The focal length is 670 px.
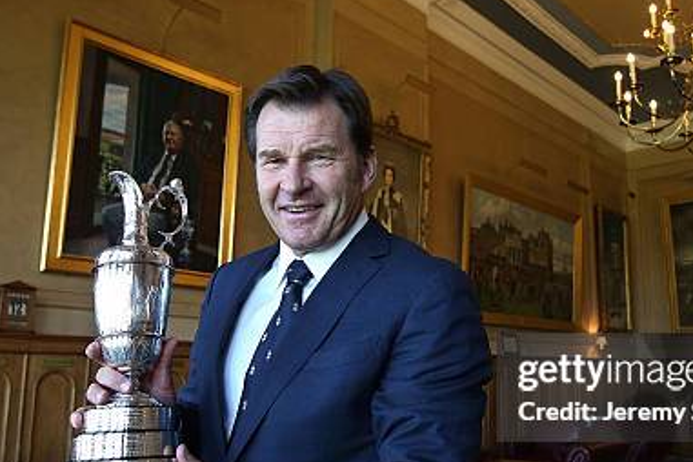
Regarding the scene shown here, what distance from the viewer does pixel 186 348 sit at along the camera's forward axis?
17.2 ft

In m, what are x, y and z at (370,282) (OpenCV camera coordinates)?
(0.04, 0.09, 1.10)

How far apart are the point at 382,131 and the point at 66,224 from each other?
3.22m

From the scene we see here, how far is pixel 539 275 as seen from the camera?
943 centimetres

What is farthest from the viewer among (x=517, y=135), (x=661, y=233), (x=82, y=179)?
(x=661, y=233)

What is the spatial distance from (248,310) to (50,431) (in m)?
3.75

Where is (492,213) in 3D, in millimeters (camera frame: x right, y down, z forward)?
(1942, -228, 8751)

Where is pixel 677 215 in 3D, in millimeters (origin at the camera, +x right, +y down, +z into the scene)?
(6090, -288, 11842)

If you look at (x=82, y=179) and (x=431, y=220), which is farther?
(x=431, y=220)

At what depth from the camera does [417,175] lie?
7180mm

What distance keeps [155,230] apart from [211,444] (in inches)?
157

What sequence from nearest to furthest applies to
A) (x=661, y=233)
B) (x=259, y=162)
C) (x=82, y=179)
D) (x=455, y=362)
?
(x=455, y=362), (x=259, y=162), (x=82, y=179), (x=661, y=233)

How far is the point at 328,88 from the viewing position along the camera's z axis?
1175mm

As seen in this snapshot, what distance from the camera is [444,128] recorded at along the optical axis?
27.5 feet

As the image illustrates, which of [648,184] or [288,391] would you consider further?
[648,184]

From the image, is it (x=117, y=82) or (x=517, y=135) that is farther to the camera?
(x=517, y=135)

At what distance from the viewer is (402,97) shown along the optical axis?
7.23m

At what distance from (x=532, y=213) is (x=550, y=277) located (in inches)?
40.1

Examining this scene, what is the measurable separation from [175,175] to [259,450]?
4.48 m

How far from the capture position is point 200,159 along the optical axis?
5507 millimetres

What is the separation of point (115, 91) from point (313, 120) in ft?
14.0

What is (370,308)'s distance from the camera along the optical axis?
1.06 m

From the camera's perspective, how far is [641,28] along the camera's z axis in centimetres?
912
